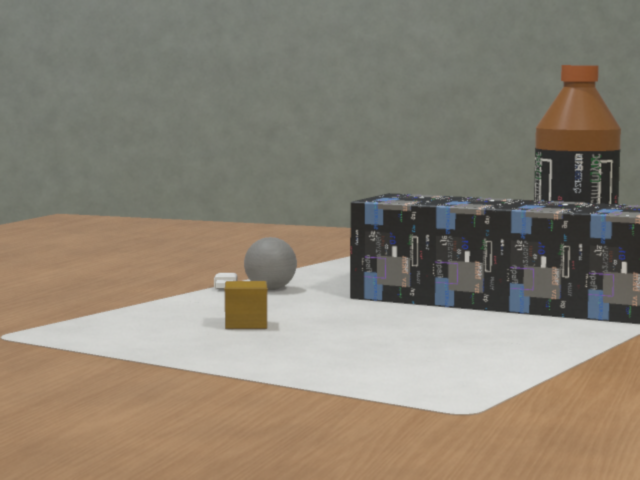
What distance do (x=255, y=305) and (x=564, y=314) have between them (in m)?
0.210

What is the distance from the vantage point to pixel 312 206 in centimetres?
442.3

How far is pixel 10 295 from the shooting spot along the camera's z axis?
3.142 ft

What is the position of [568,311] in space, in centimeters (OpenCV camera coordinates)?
(16.7, 4.8, 87.3)

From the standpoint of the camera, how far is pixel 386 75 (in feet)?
14.289

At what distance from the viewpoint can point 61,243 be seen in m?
1.238

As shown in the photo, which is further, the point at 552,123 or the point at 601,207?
the point at 552,123

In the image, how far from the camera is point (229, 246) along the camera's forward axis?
1.222 meters

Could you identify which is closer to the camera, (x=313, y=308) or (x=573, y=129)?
(x=313, y=308)

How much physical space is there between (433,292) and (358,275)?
58 millimetres

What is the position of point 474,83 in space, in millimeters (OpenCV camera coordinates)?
(517, -524, 4348)

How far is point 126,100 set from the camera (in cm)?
439.8

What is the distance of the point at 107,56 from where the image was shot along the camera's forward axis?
4381 millimetres

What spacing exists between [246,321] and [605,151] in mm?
371

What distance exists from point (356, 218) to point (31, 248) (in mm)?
400

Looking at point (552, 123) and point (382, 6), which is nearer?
point (552, 123)

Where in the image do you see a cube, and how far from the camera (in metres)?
(245, 305), 0.830 metres

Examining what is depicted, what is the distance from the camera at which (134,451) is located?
1.876 ft
